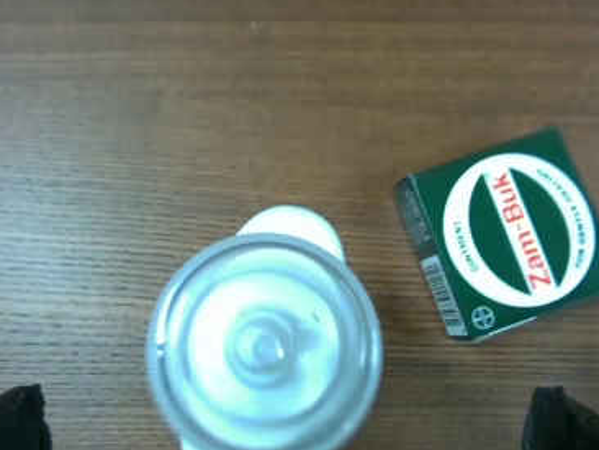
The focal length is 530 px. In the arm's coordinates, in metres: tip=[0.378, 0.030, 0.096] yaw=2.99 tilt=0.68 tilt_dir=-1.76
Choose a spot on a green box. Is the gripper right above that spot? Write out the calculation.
Green box: at (514, 251)
Going straight down, the gripper lands at: (283, 410)
Error right in the image ≈ 0.083 m
Error up in the image ≈ 0.045 m
Image right, in the arm's axes = (cos(yaw), sin(yaw)) = (cos(2.99), sin(2.99)) = (-0.989, 0.151)
Image up, in the arm's axes = (-sin(yaw), cos(yaw)) = (-0.151, -0.989)
Move = error right × image right + error up × image up = 0.083 × (-0.989, 0.151) + 0.045 × (-0.151, -0.989) = (-0.089, -0.032) m
Goal = tip + move = (0.378, 0.030) + (-0.089, -0.032) = (0.289, -0.002) m
Length of the move = √((-0.089)² + (-0.032)²) = 0.095 m
Lined up (within 0.02 m)? 0.095 ≥ 0.02, so no
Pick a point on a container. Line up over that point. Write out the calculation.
Container: at (243, 411)
Going straight down, the gripper lands at: (283, 410)
Error right in the image ≈ -0.007 m
Error up in the image ≈ 0.000 m
Image right, in the arm's axes = (cos(yaw), sin(yaw)) = (cos(2.99), sin(2.99)) = (-0.989, 0.151)
Image up, in the arm's axes = (-sin(yaw), cos(yaw)) = (-0.151, -0.989)
Move = error right × image right + error up × image up = -0.007 × (-0.989, 0.151) + 0.000 × (-0.151, -0.989) = (0.007, -0.001) m
Goal = tip + move = (0.378, 0.030) + (0.007, -0.001) = (0.385, 0.029) m
Length of the move = √(0.007² + (-0.001)²) = 0.007 m
Lined up already (within 0.02 m)? 0.007 < 0.02, so yes
